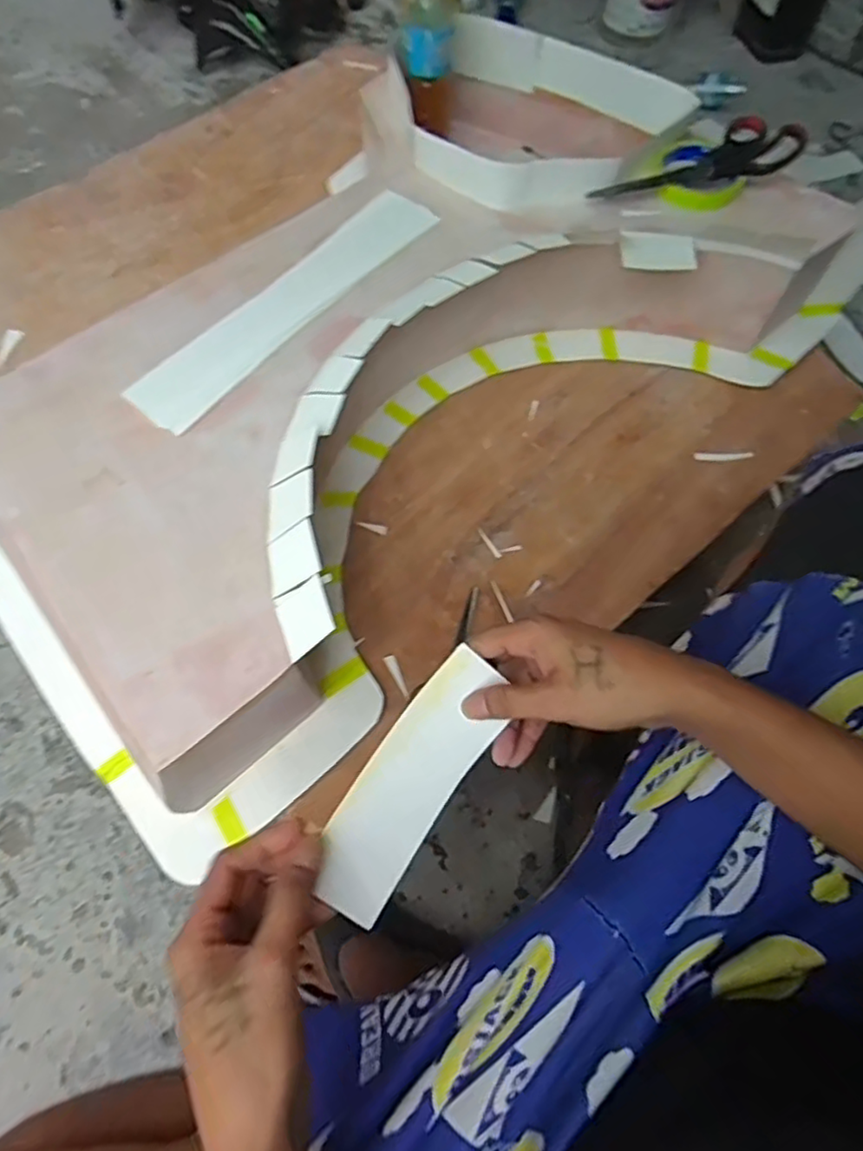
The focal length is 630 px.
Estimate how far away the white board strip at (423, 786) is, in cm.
39.5
